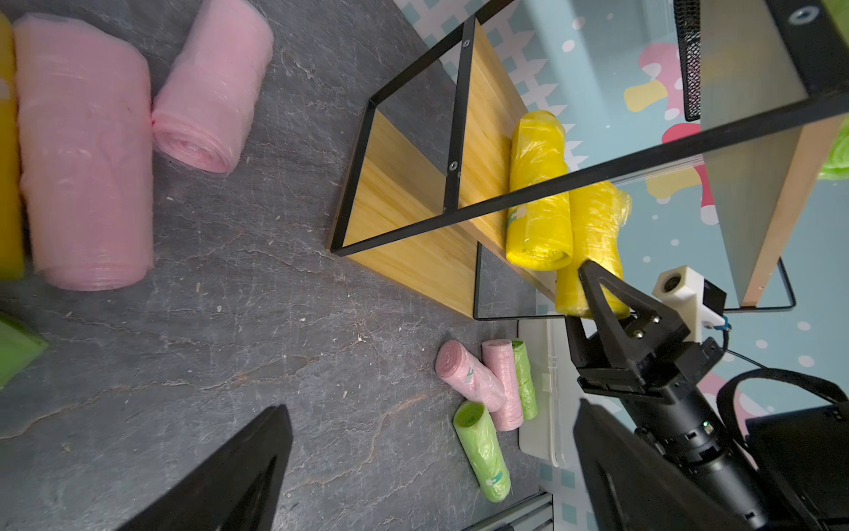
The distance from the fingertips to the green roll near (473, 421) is 381 mm.
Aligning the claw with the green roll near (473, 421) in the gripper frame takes 65 mm to the right and 304 mm down.
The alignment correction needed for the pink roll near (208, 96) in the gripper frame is 162 mm to the left and 89 mm up.
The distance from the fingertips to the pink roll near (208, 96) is 259 mm.
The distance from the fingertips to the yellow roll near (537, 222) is 182 mm.
